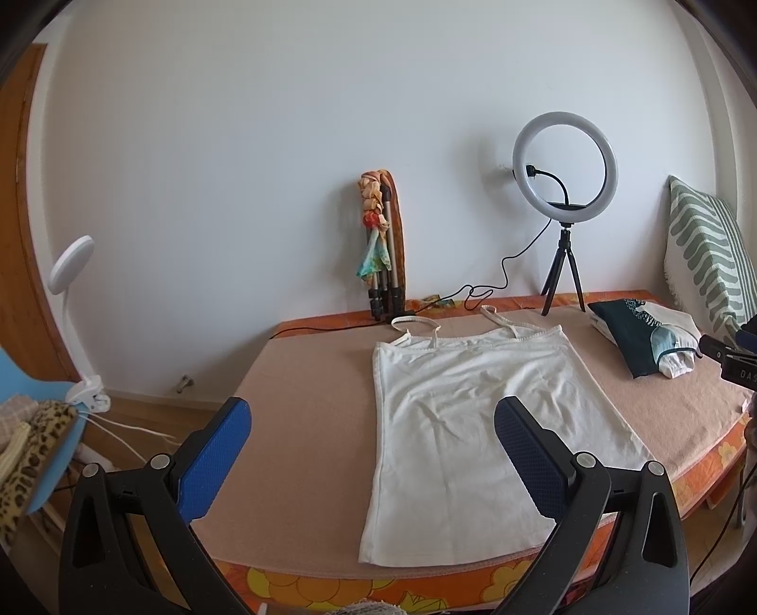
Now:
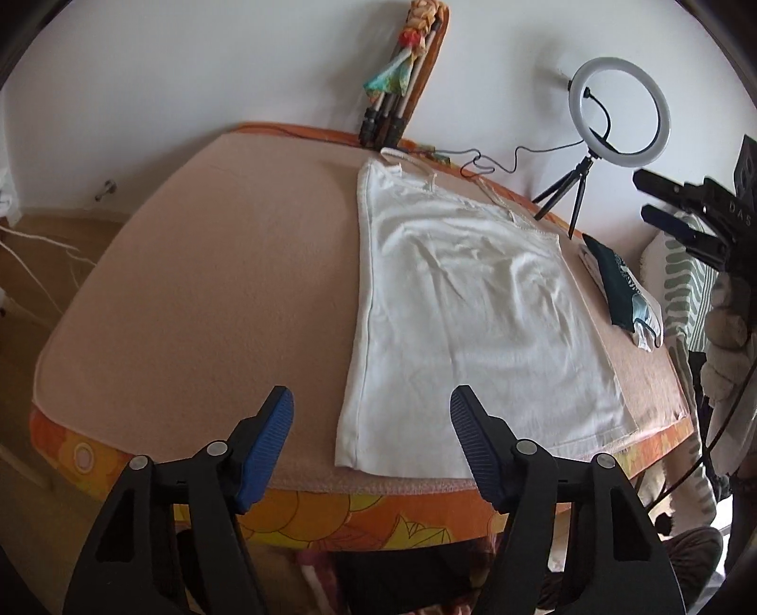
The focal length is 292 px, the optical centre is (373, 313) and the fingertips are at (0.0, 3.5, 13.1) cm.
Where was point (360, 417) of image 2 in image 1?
[375, 535]
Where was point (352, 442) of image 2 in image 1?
[369, 550]
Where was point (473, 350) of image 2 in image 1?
[464, 475]
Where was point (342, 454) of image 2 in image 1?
[363, 557]
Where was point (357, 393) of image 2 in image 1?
[372, 522]
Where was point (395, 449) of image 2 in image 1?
[399, 551]
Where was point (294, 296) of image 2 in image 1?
[333, 469]
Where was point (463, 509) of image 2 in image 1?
[455, 585]
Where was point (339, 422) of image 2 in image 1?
[361, 539]
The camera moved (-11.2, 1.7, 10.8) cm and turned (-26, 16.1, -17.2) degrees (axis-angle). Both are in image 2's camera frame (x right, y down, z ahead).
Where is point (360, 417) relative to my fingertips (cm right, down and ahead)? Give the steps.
Match in image 1: (375, 535)
Lens distortion: too large to triangulate
Depth: about 17.9 cm
Right of the camera: about -0.8 cm
Down from the camera: about 6.6 cm
From the fingertips = (right, down, depth) - fingertips = (-0.8, 6.6, 17.9) - (0.0, 3.5, 13.1) = (-0.8, 3.1, 4.8) cm
If I closed now, would that point be between the fingertips? no
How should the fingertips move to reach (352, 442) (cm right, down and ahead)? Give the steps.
Match in image 1: (369, 550)
Lens distortion: too large to triangulate
Depth: about 16.3 cm
Right of the camera: about -1.3 cm
Down from the camera: about 7.8 cm
From the fingertips = (right, down, depth) - fingertips = (-1.3, 7.8, 16.3) - (0.0, 3.5, 13.1) = (-1.3, 4.3, 3.2) cm
If I closed now, would that point be between the fingertips? no
